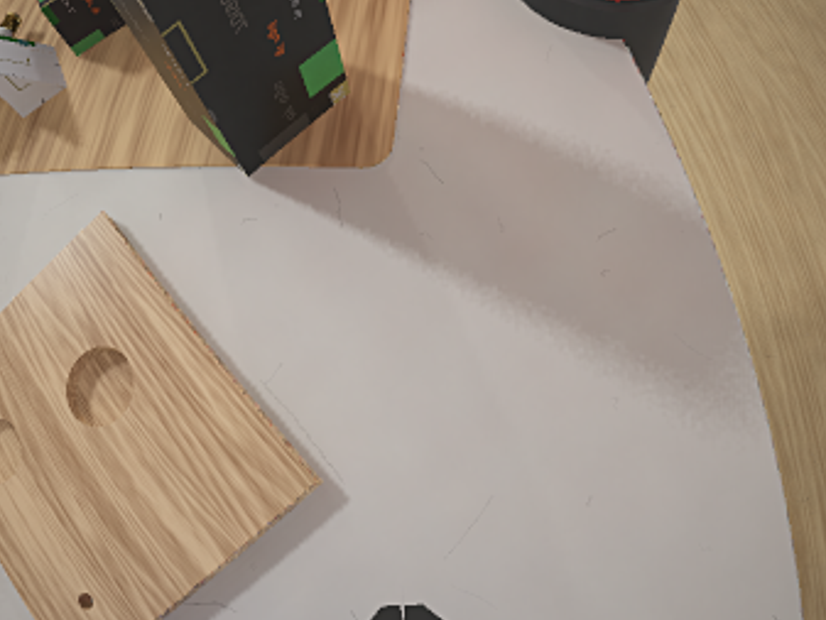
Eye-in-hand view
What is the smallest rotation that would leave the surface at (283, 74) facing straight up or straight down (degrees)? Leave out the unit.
90

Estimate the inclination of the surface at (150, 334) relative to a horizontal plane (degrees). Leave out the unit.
0

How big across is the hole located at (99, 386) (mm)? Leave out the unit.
32

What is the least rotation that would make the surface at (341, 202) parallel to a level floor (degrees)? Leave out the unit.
0

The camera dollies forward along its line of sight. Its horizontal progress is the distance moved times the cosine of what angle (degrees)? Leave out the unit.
72

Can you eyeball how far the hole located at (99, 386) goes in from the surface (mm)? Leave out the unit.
7

